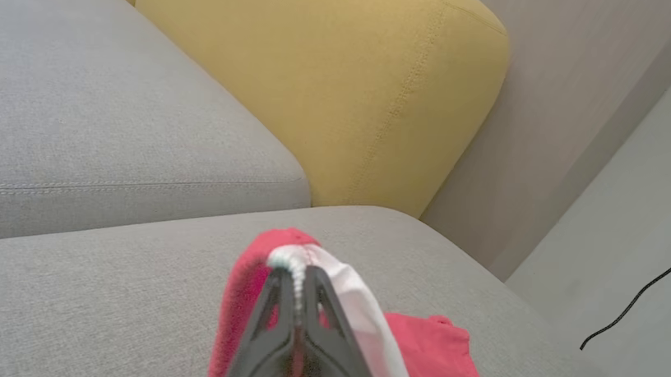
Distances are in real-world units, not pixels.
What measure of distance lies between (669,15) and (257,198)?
0.706m

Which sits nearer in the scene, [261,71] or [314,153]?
[314,153]

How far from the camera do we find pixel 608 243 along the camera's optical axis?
939 mm

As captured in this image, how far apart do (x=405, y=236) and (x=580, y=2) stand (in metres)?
0.561

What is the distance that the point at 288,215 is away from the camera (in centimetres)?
50.2

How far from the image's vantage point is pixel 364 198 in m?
0.746

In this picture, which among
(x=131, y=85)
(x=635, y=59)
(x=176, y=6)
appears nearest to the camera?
(x=131, y=85)

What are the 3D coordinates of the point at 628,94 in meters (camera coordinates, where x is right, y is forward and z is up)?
(0.489, 0.734, 0.154)

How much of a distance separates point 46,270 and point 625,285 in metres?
1.079

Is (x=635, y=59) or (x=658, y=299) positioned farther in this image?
(x=658, y=299)

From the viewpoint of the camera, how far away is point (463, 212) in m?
0.913

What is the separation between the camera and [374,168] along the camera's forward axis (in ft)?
2.367

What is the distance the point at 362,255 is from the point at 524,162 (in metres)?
0.528

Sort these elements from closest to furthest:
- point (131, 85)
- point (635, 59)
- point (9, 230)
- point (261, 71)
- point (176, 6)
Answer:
1. point (9, 230)
2. point (131, 85)
3. point (635, 59)
4. point (261, 71)
5. point (176, 6)

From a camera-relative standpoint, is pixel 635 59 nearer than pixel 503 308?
No

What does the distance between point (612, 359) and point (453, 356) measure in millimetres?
838

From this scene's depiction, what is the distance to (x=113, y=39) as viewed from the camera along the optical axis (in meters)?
0.779

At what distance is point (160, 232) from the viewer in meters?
0.358

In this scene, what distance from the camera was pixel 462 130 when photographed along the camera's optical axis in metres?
0.804

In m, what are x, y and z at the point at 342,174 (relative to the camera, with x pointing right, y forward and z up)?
(0.012, 0.730, 0.023)

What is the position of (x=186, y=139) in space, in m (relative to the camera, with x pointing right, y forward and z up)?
(-0.211, 0.567, 0.070)

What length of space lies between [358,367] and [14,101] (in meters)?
0.567

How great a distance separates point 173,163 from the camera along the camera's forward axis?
518 millimetres
